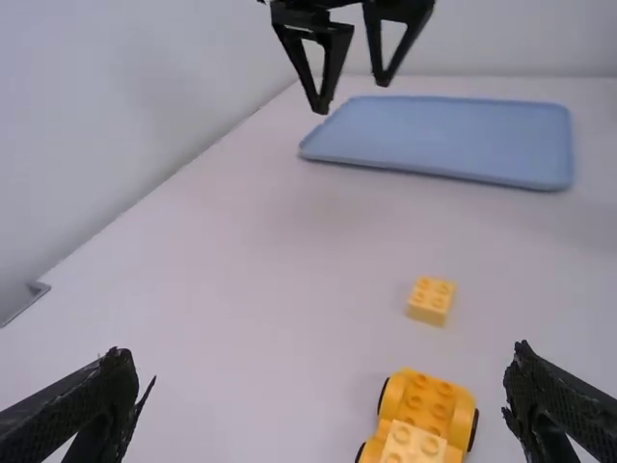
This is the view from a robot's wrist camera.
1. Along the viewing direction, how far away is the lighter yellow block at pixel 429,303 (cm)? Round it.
31 centimeters
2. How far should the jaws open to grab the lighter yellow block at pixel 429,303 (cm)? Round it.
3 centimeters
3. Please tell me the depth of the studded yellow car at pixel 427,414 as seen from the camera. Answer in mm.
240 millimeters
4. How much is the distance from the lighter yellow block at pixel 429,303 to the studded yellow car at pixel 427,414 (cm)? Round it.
10 centimeters
